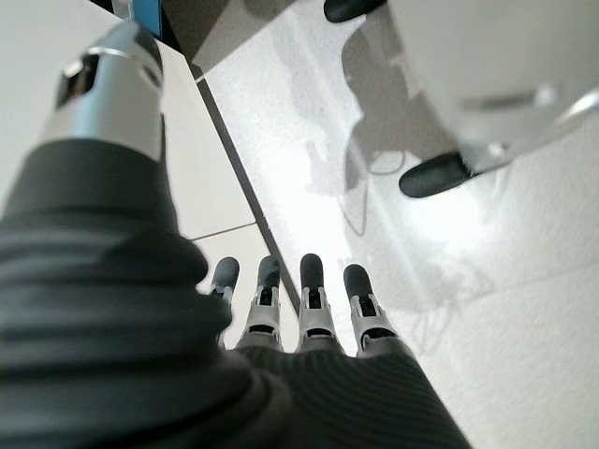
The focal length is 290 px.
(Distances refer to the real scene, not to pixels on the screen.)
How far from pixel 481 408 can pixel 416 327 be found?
0.596 ft

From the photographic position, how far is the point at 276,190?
2.100 ft

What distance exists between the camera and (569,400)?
52.6 centimetres

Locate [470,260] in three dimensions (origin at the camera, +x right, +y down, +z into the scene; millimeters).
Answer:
(350, 98, 553)

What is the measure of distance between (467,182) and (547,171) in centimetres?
11.6

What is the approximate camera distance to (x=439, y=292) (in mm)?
575

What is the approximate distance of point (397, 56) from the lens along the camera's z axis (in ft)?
1.81

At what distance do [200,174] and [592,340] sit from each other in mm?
713

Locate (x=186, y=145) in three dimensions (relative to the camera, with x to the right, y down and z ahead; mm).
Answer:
(-150, -99, 466)

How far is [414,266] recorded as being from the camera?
0.58 metres

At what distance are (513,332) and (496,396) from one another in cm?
12.9

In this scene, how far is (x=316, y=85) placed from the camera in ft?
1.96

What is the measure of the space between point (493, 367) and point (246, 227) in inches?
20.75

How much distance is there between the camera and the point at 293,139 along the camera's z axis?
0.62 m

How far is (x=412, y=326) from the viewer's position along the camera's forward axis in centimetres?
59.7

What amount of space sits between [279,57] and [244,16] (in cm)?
11.4

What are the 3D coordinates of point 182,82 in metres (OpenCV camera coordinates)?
(-0.178, -0.226, 0.533)

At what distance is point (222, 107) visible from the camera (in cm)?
65.9
